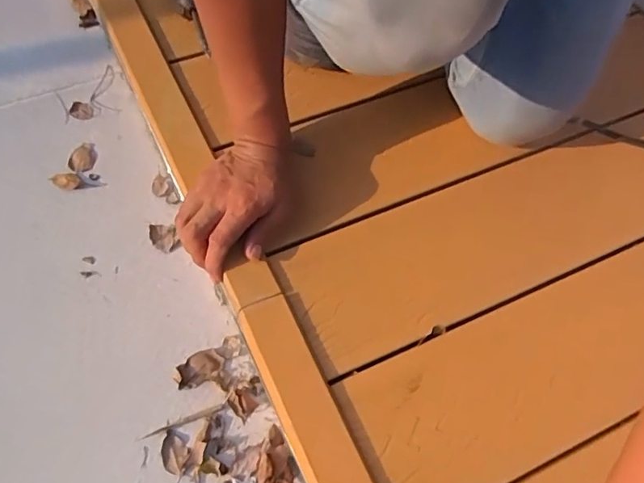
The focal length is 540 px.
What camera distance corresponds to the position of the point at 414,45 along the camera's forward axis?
34.4 centimetres

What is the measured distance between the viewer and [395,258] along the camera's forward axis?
58.3 centimetres

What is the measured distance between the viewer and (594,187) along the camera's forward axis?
2.146 feet

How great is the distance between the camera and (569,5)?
21.32 inches

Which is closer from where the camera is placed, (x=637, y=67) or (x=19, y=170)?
(x=19, y=170)

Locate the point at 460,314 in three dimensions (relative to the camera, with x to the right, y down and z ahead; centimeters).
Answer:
(13.7, 7.5, 55.4)

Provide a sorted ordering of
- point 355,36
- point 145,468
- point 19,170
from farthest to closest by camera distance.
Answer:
1. point 19,170
2. point 145,468
3. point 355,36

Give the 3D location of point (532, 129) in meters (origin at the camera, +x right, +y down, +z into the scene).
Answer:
(0.215, -0.114, 0.590)

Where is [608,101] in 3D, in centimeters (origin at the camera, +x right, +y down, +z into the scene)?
(39.7, -19.4, 81.3)

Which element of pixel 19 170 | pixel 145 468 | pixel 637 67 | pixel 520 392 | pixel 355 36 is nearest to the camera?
pixel 355 36

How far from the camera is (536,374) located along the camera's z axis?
0.532m

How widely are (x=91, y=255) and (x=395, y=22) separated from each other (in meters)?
0.401

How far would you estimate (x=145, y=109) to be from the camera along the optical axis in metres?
0.612

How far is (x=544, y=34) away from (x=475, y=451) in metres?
0.397

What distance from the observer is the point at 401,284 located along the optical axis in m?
0.562

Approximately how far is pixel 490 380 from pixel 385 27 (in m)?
0.343

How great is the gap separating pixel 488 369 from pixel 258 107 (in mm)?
336

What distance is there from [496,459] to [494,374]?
0.079m

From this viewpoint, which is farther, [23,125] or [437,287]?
[23,125]

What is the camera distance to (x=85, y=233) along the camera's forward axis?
22.96 inches

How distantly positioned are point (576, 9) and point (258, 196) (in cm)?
34.4

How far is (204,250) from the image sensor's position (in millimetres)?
516

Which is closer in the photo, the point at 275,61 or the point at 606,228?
the point at 275,61
